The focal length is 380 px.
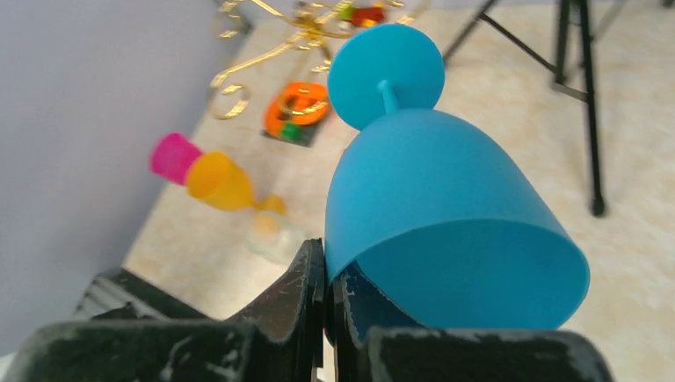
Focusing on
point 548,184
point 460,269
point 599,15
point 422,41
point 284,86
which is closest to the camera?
point 460,269

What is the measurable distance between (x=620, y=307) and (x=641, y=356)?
5.2 cm

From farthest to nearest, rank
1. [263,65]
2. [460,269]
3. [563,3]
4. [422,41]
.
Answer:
[263,65]
[563,3]
[422,41]
[460,269]

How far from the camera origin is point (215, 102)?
3.050ft

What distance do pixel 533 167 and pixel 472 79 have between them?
0.194m

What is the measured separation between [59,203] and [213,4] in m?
0.585

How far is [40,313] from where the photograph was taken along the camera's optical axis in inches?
30.16

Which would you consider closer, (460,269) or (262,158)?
(460,269)

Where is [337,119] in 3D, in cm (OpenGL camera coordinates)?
(-0.1, 13.8, -73.7)

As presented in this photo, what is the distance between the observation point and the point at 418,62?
0.757 ft

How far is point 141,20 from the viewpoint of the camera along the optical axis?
0.818 meters

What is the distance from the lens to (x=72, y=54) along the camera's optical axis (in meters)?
0.723

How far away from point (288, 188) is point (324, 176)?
0.249ft

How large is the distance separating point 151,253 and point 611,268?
2.655 ft

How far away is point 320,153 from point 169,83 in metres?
0.448

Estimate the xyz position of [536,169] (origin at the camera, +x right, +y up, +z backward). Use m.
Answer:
(0.283, 0.030, -0.537)

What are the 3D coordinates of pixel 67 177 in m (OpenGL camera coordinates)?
(-0.543, 0.026, -0.757)

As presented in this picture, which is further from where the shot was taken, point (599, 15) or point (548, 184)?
point (599, 15)

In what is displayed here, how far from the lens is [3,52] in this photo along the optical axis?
641mm

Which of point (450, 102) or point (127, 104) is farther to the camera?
point (127, 104)

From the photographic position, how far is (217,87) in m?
0.922

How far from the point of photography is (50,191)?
738 mm

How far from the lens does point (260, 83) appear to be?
0.885 m
